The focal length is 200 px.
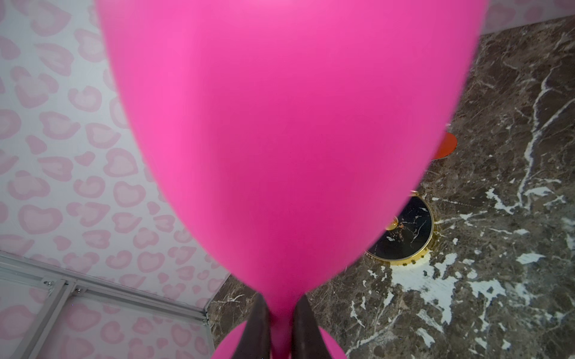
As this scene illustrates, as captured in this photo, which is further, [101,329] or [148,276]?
[148,276]

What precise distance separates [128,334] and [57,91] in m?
0.572

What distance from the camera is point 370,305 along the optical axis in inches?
15.34

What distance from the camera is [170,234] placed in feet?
2.036

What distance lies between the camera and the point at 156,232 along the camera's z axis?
23.60 inches

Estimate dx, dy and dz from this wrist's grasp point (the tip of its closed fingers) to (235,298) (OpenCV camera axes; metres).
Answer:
(-0.139, 0.301, 0.543)

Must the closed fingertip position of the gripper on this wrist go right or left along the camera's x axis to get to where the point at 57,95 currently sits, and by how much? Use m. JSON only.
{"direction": "left", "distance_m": 0.486}

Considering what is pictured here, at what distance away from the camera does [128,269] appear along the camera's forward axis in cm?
59.0

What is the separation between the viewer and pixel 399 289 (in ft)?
1.222

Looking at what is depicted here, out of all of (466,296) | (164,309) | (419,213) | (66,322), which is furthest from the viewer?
(164,309)

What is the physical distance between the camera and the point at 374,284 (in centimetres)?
40.3

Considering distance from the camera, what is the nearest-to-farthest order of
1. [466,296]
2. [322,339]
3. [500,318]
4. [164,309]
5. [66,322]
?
[322,339] → [500,318] → [466,296] → [66,322] → [164,309]

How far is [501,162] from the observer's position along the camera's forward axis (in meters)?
0.372

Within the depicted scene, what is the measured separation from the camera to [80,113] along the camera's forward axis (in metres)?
0.464

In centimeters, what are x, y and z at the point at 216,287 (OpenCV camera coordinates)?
(-23.5, 37.2, 74.1)

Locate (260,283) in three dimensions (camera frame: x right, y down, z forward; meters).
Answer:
(-0.006, 0.032, 0.067)

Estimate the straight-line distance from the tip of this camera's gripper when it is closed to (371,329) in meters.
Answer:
0.383

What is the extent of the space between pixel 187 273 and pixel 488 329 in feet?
2.393

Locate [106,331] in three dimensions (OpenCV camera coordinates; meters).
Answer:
(-0.428, 0.353, 0.497)

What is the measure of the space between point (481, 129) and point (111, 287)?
985 mm

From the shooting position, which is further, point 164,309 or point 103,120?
point 164,309

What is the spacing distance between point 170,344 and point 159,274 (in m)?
0.186

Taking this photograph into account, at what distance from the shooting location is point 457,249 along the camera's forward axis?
349mm

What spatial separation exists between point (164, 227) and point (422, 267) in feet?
2.143

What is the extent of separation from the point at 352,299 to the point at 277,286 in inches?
16.87

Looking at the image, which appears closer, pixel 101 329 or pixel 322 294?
pixel 322 294

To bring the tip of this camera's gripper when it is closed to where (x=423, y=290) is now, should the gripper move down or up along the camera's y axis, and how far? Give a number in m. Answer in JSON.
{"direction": "down", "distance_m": 0.129}
